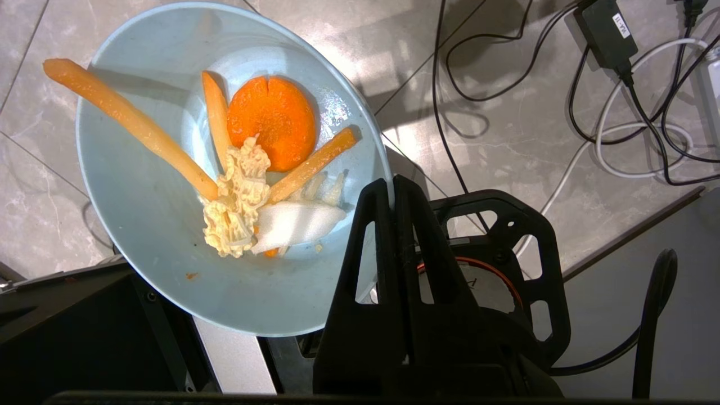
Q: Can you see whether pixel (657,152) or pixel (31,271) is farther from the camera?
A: pixel (31,271)
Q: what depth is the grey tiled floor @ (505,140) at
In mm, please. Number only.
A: 694
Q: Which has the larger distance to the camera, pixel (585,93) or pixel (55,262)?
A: pixel (55,262)
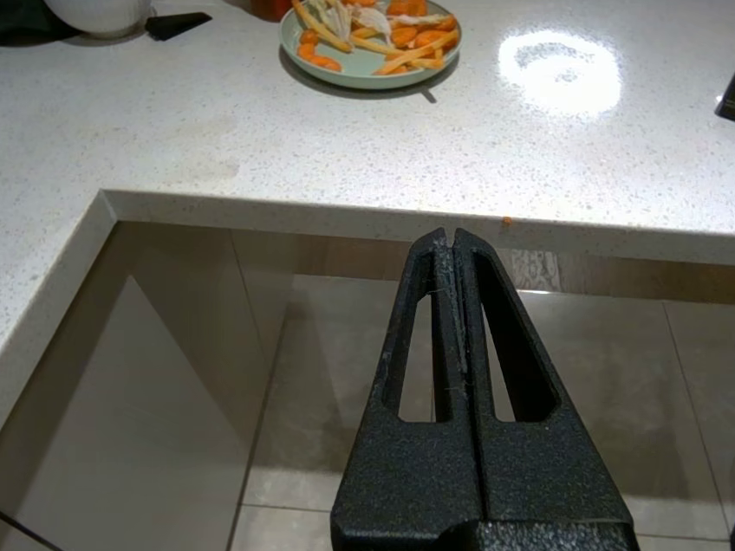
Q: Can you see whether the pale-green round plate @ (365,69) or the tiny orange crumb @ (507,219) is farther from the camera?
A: pale-green round plate
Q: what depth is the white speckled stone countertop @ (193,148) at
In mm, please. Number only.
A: 515
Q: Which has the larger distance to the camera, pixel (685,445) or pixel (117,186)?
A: pixel (685,445)
